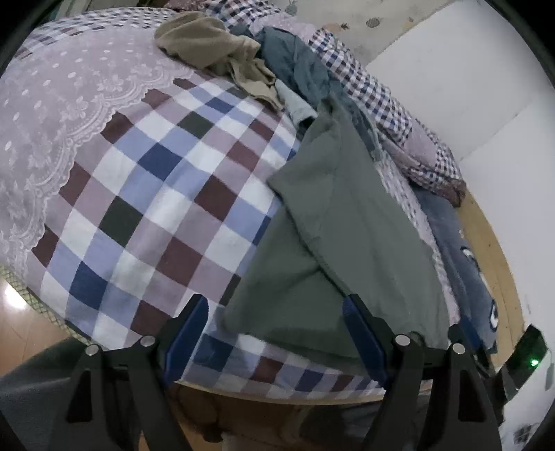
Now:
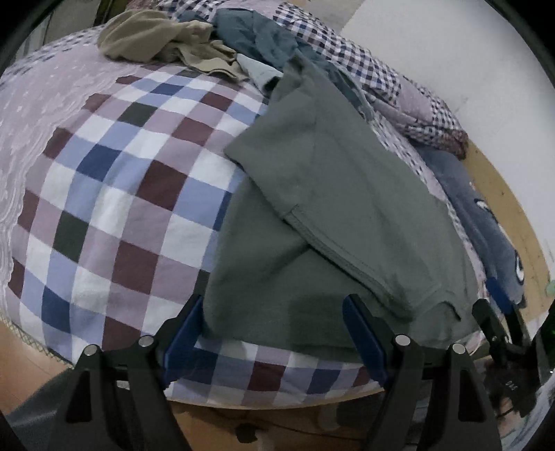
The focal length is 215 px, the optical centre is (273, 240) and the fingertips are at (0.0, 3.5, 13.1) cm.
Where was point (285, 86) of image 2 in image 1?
[317, 128]
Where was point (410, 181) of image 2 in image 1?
[402, 226]
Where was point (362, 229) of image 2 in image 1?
[360, 263]
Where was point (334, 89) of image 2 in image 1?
[355, 135]
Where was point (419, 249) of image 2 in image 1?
[401, 286]
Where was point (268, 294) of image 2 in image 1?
[282, 301]
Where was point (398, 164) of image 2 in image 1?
[397, 211]
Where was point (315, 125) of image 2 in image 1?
[336, 169]
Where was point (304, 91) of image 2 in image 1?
[332, 135]
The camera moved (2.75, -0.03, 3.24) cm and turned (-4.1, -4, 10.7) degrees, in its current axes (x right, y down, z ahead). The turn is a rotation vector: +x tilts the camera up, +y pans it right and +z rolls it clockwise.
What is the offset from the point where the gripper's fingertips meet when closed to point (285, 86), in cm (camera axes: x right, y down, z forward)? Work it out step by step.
Same point in image 1: (317, 128)
Lens distortion: too large to triangulate
Depth by eye ~ 17.3 cm
Right of the camera ~ 1.1 cm
Down from the camera ~ -15.3 cm
Offset = (right, down, depth) - fingertips = (1.1, -15.3, 17.3) - (0.0, 3.5, 13.1) = (1.1, -18.8, 4.2) cm
Would the fingertips close on that exact spot? no
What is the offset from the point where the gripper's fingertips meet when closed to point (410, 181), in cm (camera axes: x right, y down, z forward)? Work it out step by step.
Same point in image 1: (402, 226)
Lens distortion: too large to triangulate
Depth by eye ~ 24.9 cm
Right of the camera ~ 19.2 cm
Down from the camera ~ -8.2 cm
Offset = (right, down, depth) - fingertips = (19.2, -8.2, 24.9) - (0.0, 3.5, 13.1) = (19.2, -11.7, 11.8) cm
Would the fingertips close on that exact spot? no
